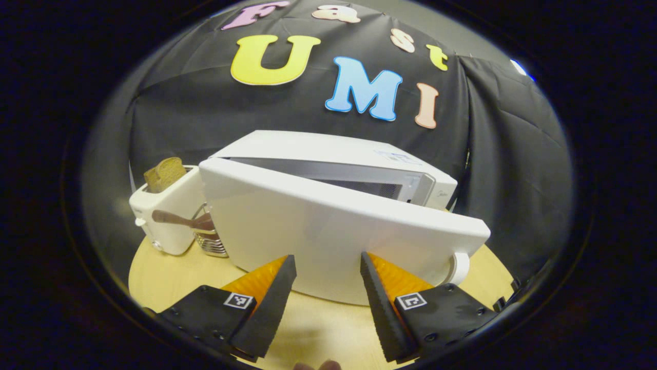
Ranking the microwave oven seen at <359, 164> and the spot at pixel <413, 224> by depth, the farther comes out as the microwave oven seen at <359, 164>.
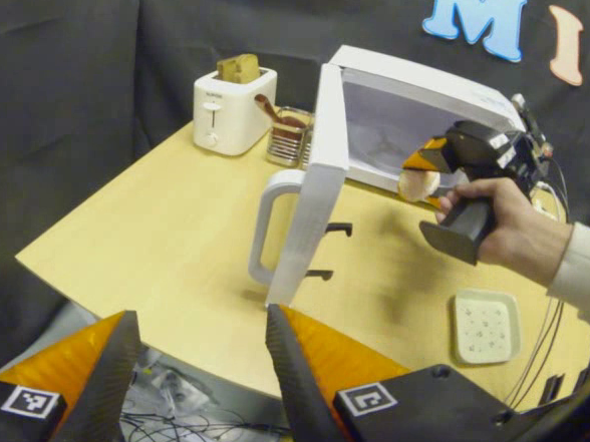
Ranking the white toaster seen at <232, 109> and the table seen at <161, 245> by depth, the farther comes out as the white toaster.
